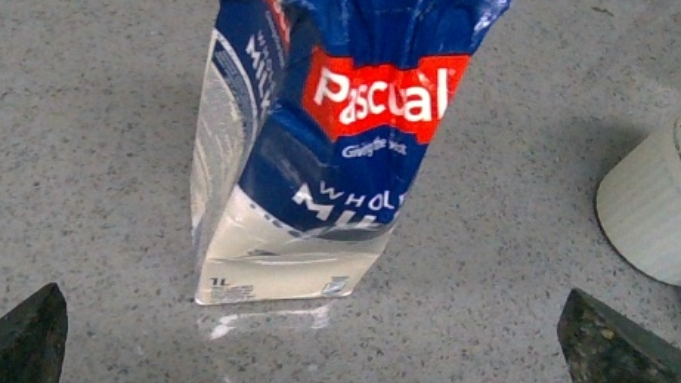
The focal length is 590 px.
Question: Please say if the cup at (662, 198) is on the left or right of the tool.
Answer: Pretty sure it's right.

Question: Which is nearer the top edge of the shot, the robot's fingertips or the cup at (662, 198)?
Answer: The cup at (662, 198) is nearer the top of the shot than the robot's fingertips.

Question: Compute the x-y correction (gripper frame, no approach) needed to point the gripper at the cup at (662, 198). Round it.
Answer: Move 0.18 m right and 0.07 m down.

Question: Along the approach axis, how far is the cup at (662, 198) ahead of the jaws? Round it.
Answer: Still 0.16 m.

